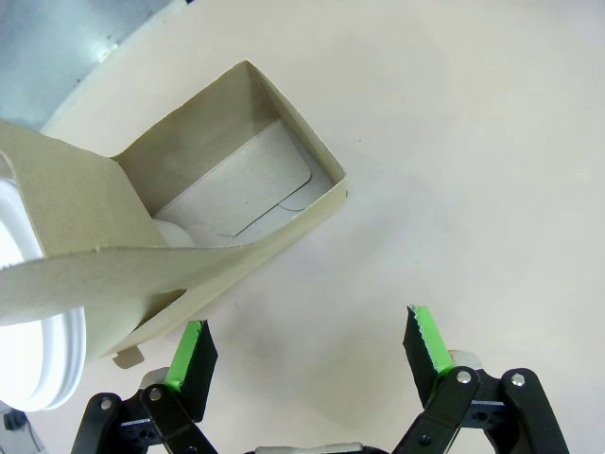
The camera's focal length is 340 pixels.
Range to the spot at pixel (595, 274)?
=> 20.5 centimetres
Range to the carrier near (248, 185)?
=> 25.3 centimetres
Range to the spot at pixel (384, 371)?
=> 22.7 centimetres
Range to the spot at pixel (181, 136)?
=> 19.7 centimetres
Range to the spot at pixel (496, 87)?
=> 22.9 centimetres
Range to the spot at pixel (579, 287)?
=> 20.7 centimetres
